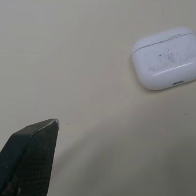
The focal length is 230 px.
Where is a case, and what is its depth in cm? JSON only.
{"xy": [169, 59], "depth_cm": 14.9}
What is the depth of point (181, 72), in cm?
14.8
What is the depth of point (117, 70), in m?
0.17
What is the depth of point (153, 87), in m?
0.15
